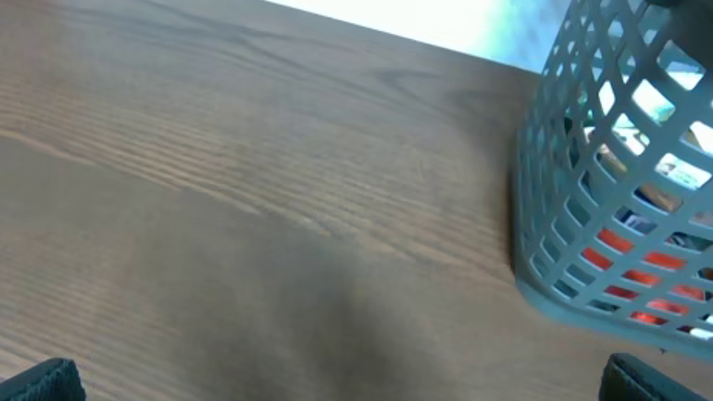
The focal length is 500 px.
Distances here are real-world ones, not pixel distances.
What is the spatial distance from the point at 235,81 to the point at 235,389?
34.3 centimetres

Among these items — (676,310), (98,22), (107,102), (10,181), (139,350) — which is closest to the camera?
(139,350)

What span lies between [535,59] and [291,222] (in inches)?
16.50

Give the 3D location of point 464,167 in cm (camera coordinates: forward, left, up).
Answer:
(52.9, -11.1, 3.3)

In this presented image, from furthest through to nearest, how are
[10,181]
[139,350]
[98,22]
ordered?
[98,22], [10,181], [139,350]

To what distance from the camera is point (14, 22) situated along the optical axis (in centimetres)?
54.9

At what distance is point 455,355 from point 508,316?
63 millimetres

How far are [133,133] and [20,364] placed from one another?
0.234 metres

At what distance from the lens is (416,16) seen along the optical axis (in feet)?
2.159

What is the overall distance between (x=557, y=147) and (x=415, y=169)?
0.160 m

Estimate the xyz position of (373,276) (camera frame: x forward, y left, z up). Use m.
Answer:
(0.419, -0.013, -0.063)

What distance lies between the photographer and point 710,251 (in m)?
0.309

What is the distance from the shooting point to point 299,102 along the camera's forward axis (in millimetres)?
548

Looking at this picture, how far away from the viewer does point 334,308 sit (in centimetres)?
39.2

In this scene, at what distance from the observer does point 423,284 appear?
0.424 metres

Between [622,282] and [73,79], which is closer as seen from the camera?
[622,282]

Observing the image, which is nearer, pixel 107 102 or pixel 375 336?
pixel 375 336

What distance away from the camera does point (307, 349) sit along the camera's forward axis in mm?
366

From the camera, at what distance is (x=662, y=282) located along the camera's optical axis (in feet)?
1.127

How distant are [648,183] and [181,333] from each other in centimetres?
31.3

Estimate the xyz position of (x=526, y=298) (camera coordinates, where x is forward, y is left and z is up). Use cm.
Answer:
(43.1, -14.2, -8.2)

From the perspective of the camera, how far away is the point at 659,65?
260 mm

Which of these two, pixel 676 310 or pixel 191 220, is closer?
pixel 676 310
